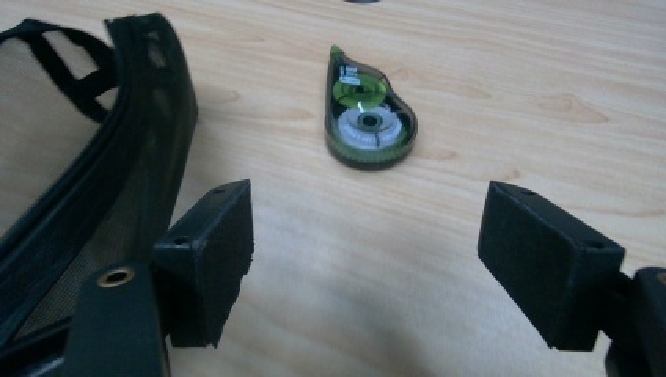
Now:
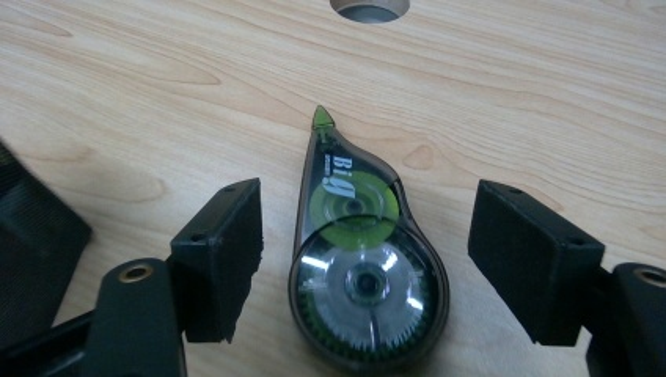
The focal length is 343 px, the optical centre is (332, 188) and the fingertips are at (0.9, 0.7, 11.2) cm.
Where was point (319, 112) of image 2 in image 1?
[333, 47]
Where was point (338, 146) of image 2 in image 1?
[347, 64]
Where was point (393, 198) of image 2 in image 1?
[382, 84]
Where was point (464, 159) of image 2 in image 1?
[428, 74]
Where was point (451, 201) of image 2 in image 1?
[421, 95]
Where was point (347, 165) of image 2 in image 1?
[354, 70]
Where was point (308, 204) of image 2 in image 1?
[332, 91]
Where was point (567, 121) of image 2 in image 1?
[497, 53]
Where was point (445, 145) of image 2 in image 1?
[416, 67]
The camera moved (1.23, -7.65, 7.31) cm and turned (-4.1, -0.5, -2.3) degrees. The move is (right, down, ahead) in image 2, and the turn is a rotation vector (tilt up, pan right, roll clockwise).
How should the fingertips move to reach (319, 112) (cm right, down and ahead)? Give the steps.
In image 1: (333, 47)
Lens distortion: small
Without the rotation = (333, 47) rotated by (4.1, 0.5, 2.3) degrees = (342, 18)
Parallax in y = 18 - 112 = -94 px
Pixels from centre = 18 - 188 = -170 px
Depth = (focal length · move down - pixels from centre · move ahead) / parallax = (343 · (-7.65) - (-170) · 7.31) / (-94) = (-2623.95 - (-1242.7)) / (-94) = -1381.25 / (-94) = 14.7 cm
Right of the camera = (x - centre x) · depth / focal length = (319 - 332) · 14.7 / 343 = -0.6 cm
Down from the camera = (y - centre y) · depth / focal length = (112 - 188) · 14.7 / 343 = -3.3 cm
Offset = (right, down, depth) - fingertips = (-0.6, -3.3, 14.7) - (0.9, 0.7, 11.2) = (-1.5, -4.0, 3.5) cm
Between the fingers? no
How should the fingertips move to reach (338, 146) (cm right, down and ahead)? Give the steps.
In image 1: (347, 64)
Lens distortion: small
Without the rotation = (347, 64) rotated by (4.1, 0.5, 2.3) degrees = (356, 36)
Parallax in y = 36 - 146 = -110 px
Pixels from centre = 36 - 188 = -152 px
Depth = (focal length · move down - pixels from centre · move ahead) / parallax = (343 · (-7.65) - (-152) · 7.31) / (-110) = (-2623.95 - (-1111.12)) / (-110) = -1512.83 / (-110) = 13.8 cm
Right of the camera = (x - centre x) · depth / focal length = (338 - 332) · 13.8 / 343 = 0.2 cm
Down from the camera = (y - centre y) · depth / focal length = (146 - 188) · 13.8 / 343 = -1.7 cm
Offset = (right, down, depth) - fingertips = (0.2, -1.7, 13.8) - (0.9, 0.7, 11.2) = (-0.7, -2.4, 2.6) cm
Between the fingers? no
